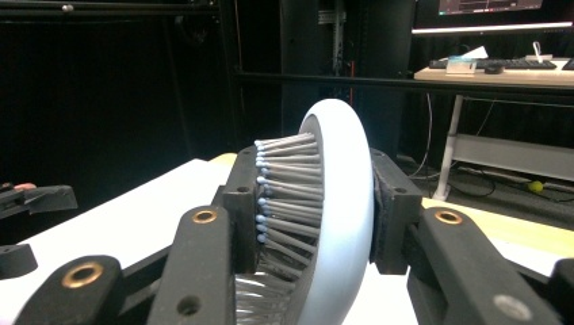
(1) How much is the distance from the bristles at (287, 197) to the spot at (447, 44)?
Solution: 1.91 meters
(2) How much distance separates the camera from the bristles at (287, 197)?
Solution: 0.09 meters
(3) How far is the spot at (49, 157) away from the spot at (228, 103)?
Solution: 0.81 meters
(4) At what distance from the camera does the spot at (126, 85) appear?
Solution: 1.19 meters
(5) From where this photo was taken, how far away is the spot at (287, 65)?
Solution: 1.49 meters
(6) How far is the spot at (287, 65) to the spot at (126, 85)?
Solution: 0.74 meters
